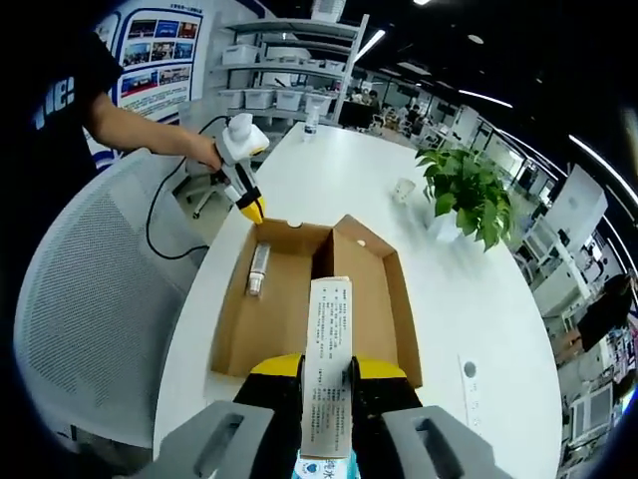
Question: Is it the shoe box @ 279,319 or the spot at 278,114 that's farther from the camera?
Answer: the spot at 278,114

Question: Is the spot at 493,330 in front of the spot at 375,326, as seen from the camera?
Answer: no

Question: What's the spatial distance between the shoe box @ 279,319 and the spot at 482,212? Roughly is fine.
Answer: 581 mm

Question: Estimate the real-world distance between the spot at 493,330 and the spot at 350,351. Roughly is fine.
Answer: 572 mm

